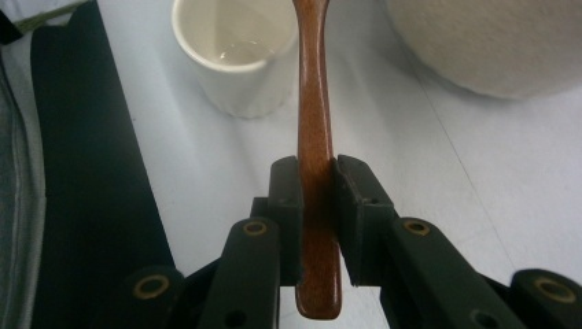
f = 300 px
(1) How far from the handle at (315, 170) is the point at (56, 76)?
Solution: The direct distance between the point at (56, 76) and the handle at (315, 170) works out to 21.3 cm.
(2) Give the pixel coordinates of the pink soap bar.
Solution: This image doesn't seem to have a pink soap bar in it.
